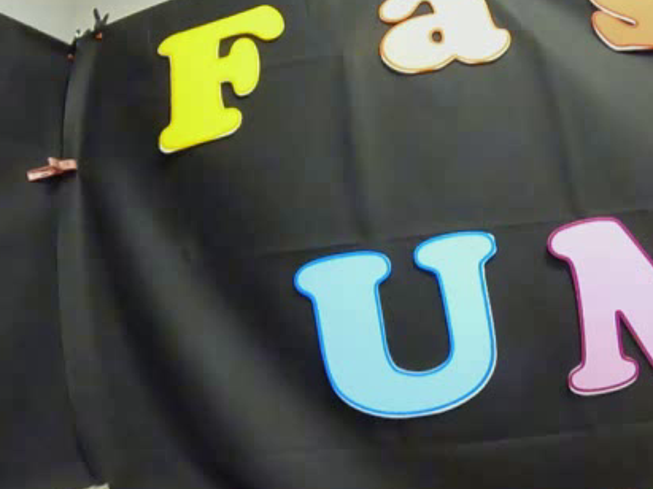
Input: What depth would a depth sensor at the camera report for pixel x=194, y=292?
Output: 0.903 metres
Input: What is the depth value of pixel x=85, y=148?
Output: 1.062 metres
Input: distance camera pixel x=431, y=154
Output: 0.844 metres
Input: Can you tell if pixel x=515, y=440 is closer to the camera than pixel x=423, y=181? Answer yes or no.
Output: yes
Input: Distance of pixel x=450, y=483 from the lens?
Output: 0.703 metres
